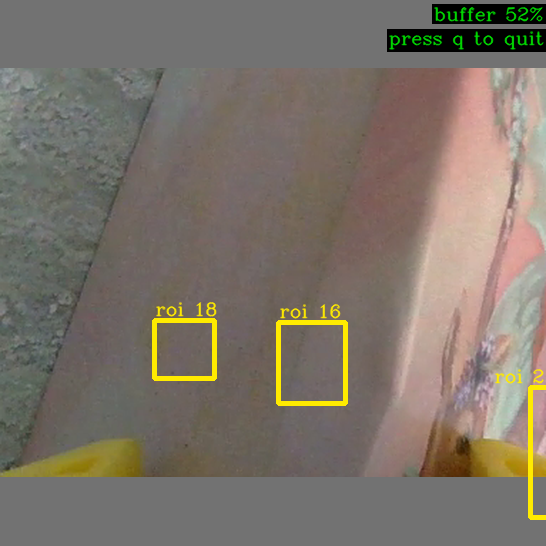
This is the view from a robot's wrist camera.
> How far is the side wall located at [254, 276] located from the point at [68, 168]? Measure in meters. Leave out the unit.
0.059
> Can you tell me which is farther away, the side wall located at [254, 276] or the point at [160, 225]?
point at [160, 225]
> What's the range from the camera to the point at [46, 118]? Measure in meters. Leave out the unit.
0.120
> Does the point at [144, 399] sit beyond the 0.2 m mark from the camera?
No.
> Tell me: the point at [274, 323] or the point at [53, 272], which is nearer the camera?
point at [274, 323]
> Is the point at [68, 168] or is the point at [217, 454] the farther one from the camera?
point at [68, 168]
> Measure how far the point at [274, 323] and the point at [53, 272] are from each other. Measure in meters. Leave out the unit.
0.064
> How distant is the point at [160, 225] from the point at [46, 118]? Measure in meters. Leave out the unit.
0.035
